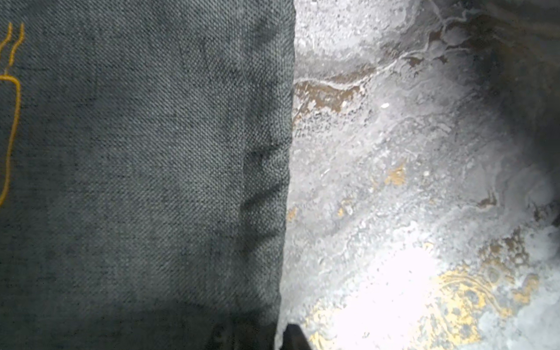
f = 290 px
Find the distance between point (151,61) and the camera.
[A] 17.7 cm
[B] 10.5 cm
B
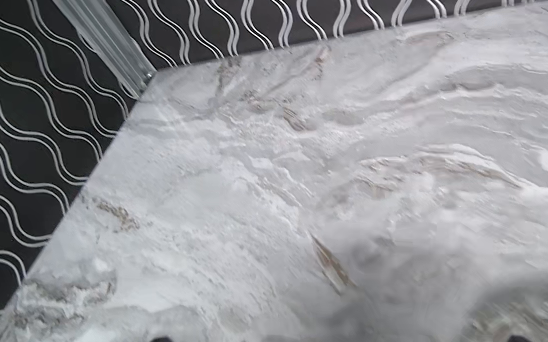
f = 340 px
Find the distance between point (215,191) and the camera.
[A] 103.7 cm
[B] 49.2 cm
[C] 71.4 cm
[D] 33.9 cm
D
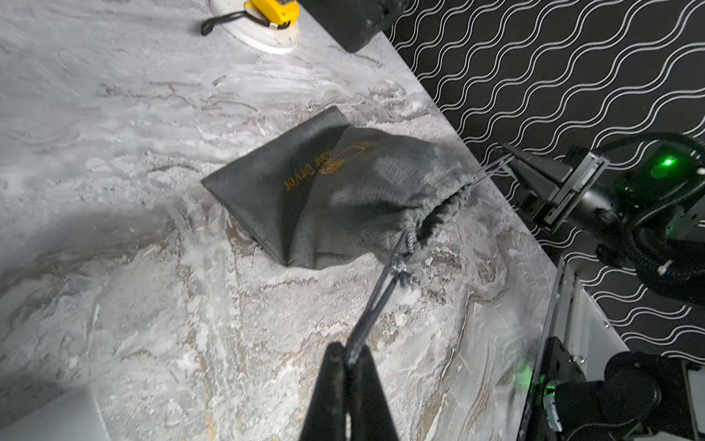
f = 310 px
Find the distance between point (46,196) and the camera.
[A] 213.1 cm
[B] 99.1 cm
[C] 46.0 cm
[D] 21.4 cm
D
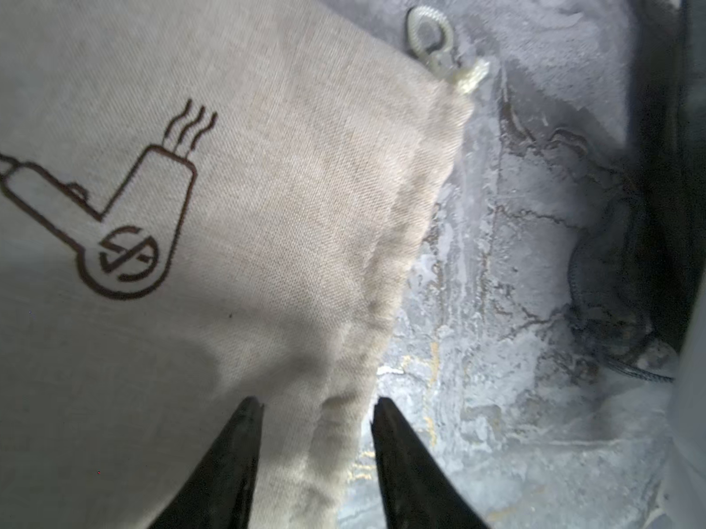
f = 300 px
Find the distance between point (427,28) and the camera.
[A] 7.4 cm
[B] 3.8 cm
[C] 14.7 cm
C
